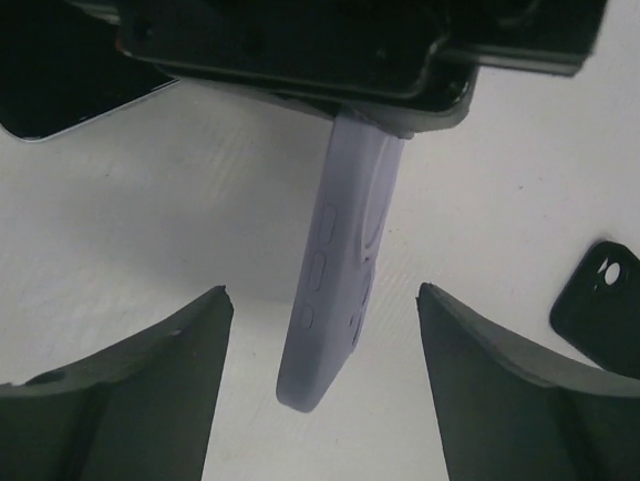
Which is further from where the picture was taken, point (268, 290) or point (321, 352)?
point (268, 290)

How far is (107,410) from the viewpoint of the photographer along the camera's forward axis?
0.07m

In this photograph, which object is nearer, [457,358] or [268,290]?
[457,358]

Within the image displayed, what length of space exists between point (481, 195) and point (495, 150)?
0.091 feet

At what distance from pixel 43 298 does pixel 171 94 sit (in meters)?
0.10

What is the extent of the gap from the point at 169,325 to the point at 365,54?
0.254ft

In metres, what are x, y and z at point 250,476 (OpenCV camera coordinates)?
(-0.039, 0.131, 0.240)

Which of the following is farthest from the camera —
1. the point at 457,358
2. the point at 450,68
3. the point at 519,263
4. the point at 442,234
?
the point at 519,263

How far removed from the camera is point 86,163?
183 millimetres

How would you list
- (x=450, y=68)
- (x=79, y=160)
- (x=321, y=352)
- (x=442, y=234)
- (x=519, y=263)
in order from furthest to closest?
(x=519, y=263)
(x=442, y=234)
(x=79, y=160)
(x=321, y=352)
(x=450, y=68)

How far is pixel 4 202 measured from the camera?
17.6cm

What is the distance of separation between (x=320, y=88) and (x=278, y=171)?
14.0cm

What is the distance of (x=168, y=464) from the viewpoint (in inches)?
3.54

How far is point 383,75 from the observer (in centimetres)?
6.1

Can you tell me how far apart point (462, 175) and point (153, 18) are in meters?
0.21

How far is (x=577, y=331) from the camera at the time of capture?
0.963 feet

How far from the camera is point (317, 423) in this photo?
0.811ft

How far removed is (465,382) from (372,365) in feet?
0.53

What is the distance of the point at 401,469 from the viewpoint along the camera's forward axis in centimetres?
27.5

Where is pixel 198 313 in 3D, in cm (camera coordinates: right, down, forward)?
(-3.1, 1.9, 11.2)

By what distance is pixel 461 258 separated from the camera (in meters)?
0.26

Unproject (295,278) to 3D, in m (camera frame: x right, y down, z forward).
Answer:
(-0.013, 0.020, 0.225)

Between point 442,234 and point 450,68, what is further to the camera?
point 442,234
